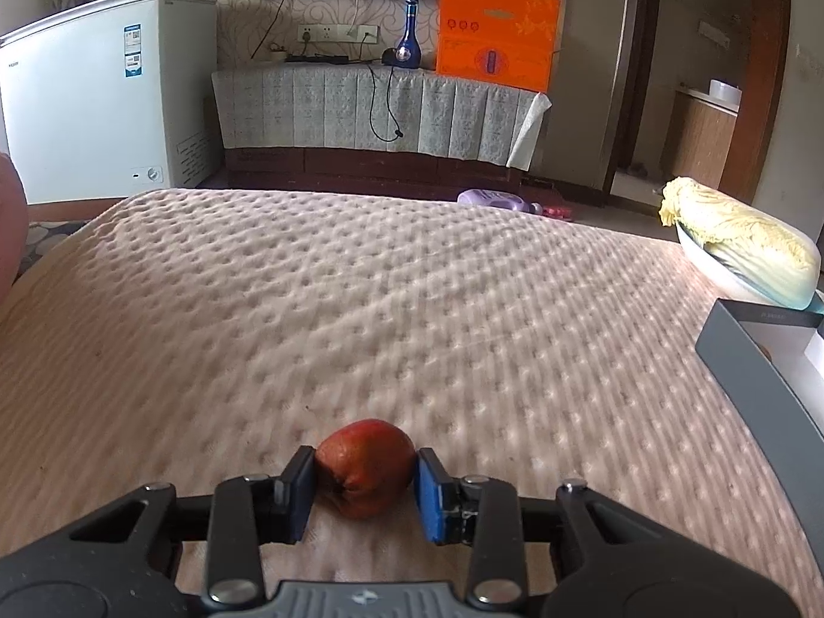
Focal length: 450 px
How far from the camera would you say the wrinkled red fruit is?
13.2 centimeters
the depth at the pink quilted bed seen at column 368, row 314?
25.0 centimeters
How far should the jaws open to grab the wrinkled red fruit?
3.4 centimeters
